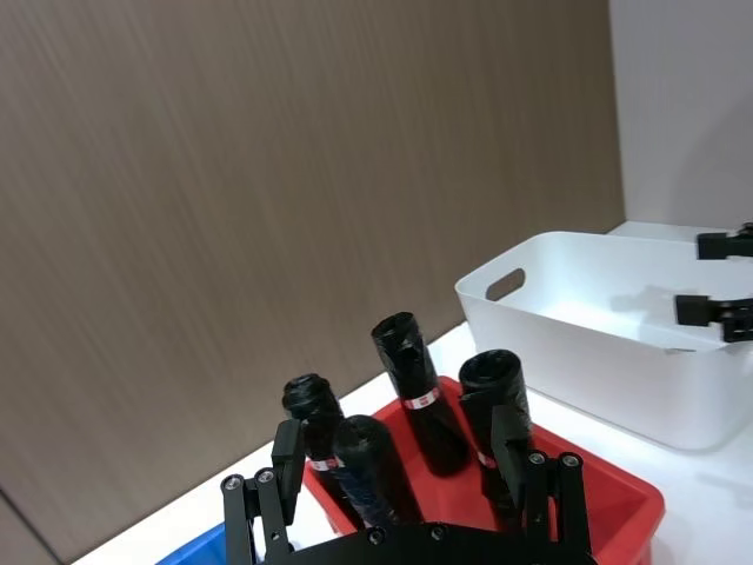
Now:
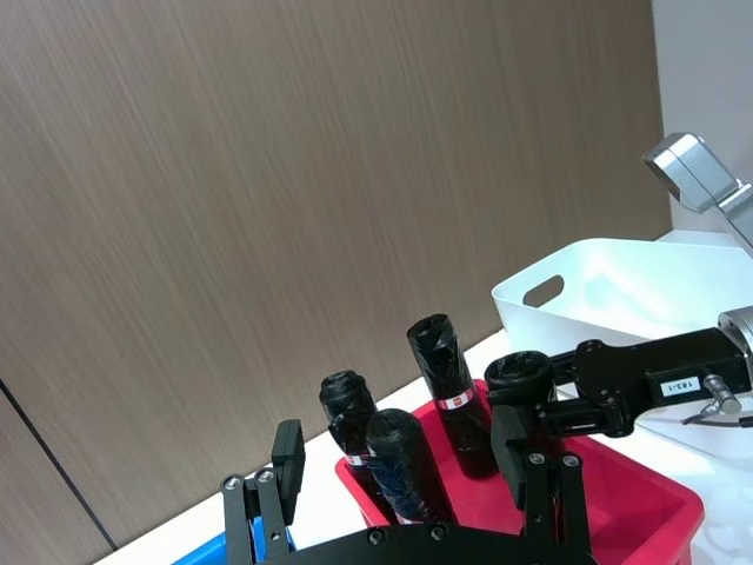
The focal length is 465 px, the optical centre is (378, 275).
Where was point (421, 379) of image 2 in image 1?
[385, 374]
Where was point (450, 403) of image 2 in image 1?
[416, 402]
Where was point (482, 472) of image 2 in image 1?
[450, 470]
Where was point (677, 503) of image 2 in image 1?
[638, 498]
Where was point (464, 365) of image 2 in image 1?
[430, 364]
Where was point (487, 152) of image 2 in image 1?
[450, 144]
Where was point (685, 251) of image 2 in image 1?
[641, 245]
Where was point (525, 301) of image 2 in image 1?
[488, 296]
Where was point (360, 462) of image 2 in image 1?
[326, 467]
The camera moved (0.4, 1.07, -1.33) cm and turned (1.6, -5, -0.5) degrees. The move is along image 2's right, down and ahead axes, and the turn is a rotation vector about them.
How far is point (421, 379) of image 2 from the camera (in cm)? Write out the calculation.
In image 1: (385, 374)
Lens distortion: small
Corrected for the turn = (385, 374) rotated by (-1.6, 5, 0.5) degrees = (425, 388)
Parallax in y = 388 - 379 = 9 px, too small to triangulate
Depth ≈ 65.3 cm
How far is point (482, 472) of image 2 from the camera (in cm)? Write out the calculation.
In image 1: (450, 470)
Lens distortion: small
Corrected for the turn = (450, 470) rotated by (-1.6, 5, 0.5) degrees = (492, 490)
Parallax in y = 490 - 472 = 18 px
Pixels from centre = 490 - 275 = 215 px
Depth = (focal length * move down - pixels from centre * move ahead) / parallax = (465 * 1.07 - 215 * (-1.33)) / 18 = (497.55 - (-285.95)) / 18 = 783.5 / 18 = 43.5 cm
